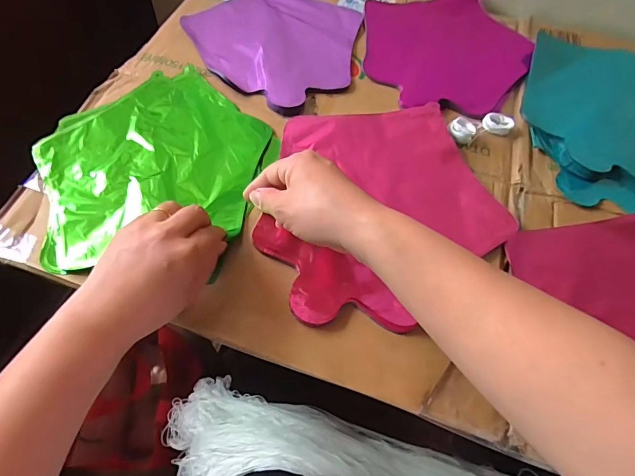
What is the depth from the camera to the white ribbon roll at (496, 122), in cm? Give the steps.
Edge pixels: (481, 124), (515, 124)
Real size across the line of sight: about 3.8 cm
Apparent size = 515 - 481 = 34 px
Focal length: about 400 px
Depth = focal length * real size / apparent size = 400 * 3.8 / 34 = 44.7 cm
